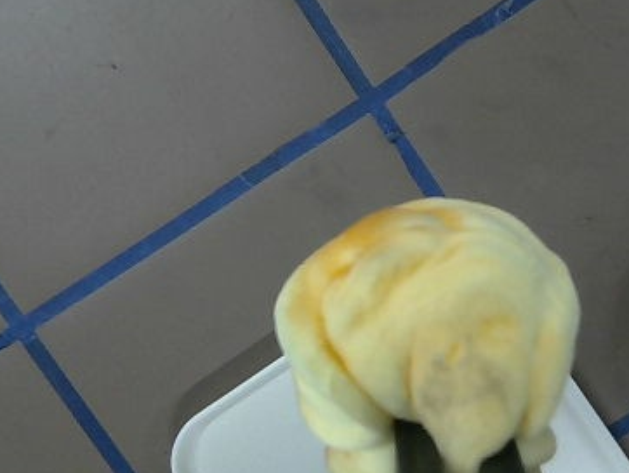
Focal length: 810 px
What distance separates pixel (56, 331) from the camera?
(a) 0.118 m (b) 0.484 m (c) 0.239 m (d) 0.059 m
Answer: b
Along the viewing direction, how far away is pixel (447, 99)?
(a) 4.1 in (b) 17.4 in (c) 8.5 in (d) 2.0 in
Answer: b
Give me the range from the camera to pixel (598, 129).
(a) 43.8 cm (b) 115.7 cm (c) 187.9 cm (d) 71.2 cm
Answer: a
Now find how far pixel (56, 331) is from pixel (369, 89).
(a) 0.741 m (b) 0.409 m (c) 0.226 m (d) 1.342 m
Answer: c
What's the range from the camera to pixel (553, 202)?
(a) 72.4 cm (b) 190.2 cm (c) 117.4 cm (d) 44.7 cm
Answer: d
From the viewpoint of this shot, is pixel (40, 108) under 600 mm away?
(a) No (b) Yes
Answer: b
